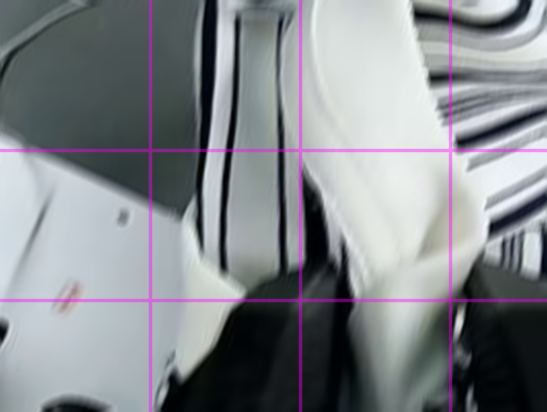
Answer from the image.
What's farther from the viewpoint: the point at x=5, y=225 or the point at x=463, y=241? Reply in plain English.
Between the point at x=5, y=225 and the point at x=463, y=241, the greater distance from the camera belongs to the point at x=5, y=225.
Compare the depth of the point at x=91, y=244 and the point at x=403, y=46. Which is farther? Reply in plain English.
Between the point at x=403, y=46 and the point at x=91, y=244, the one that lies farther from the camera is the point at x=91, y=244.
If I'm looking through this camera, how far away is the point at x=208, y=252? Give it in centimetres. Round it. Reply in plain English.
From where the picture was taken, the point at x=208, y=252 is about 11 centimetres away.
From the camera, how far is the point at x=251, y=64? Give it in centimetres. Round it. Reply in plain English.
In camera coordinates, the point at x=251, y=64 has a depth of 12 centimetres.
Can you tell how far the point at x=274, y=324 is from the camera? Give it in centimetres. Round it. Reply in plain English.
The point at x=274, y=324 has a depth from the camera of 7 centimetres.
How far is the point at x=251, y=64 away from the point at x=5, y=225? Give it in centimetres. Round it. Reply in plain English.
The Euclidean distance from the point at x=251, y=64 to the point at x=5, y=225 measures 60 centimetres.
